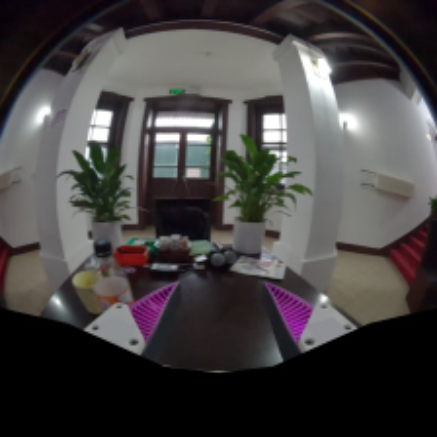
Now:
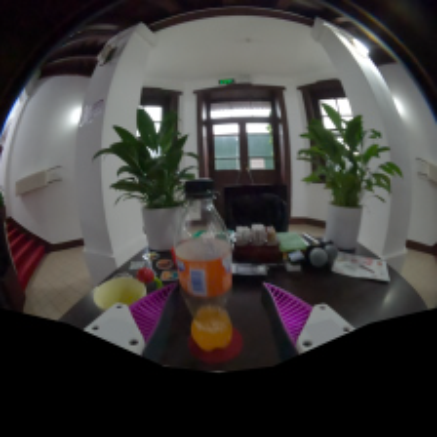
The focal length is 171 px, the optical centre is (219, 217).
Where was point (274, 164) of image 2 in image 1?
[209, 174]
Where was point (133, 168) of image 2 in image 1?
[85, 190]
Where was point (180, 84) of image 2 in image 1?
[133, 91]
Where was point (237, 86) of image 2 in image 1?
[185, 97]
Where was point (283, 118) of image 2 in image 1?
[224, 130]
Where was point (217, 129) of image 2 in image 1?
[159, 137]
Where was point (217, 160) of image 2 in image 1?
[156, 168]
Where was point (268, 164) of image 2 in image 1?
[203, 174]
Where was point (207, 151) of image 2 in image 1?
[147, 158]
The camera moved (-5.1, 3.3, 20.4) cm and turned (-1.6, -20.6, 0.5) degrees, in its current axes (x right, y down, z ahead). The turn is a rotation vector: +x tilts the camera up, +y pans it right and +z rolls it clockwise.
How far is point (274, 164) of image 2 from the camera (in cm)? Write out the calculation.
Same point in image 1: (209, 174)
Lens distortion: small
Without the rotation = (209, 174) rotated by (1.6, 20.6, -0.5) degrees = (272, 167)
Disparity in y = 167 − 164 = 3 px, too small to triangulate
Depth ≈ 329.9 cm
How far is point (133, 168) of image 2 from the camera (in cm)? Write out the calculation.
Same point in image 1: (85, 190)
Lens distortion: too large to triangulate
Depth ≈ 48.9 cm
